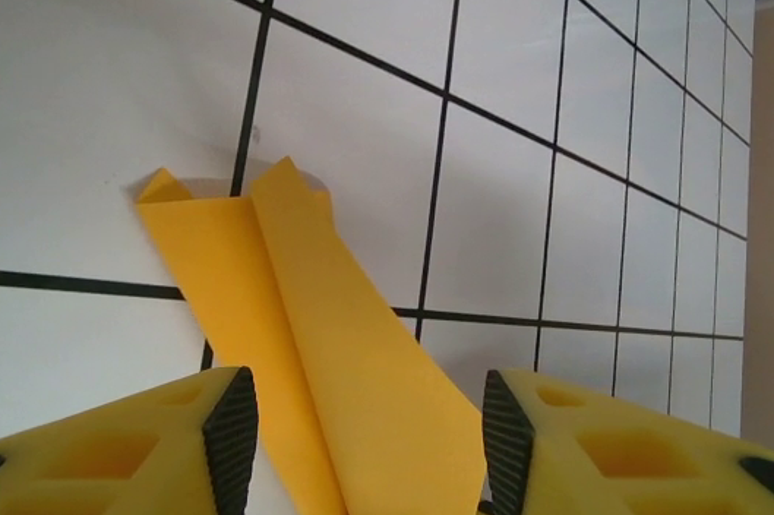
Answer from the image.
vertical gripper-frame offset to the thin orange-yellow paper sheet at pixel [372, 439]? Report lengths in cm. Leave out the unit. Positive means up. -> -8.0
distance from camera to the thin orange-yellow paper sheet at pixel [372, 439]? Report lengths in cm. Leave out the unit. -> 18.1
